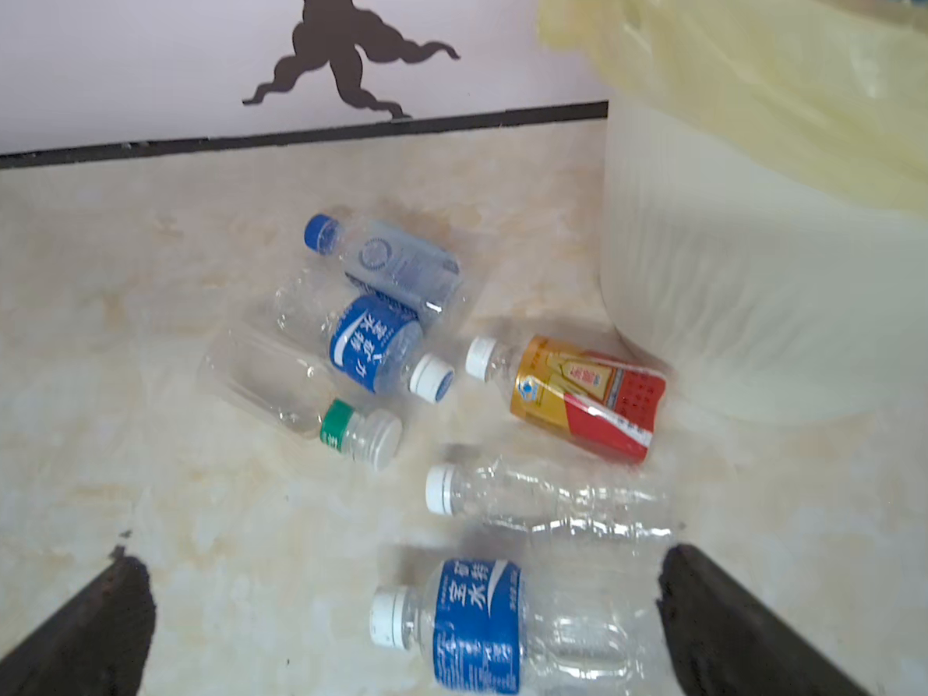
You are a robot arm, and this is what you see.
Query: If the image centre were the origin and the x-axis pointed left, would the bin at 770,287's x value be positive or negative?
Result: negative
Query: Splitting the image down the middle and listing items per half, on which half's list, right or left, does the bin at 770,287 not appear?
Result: left
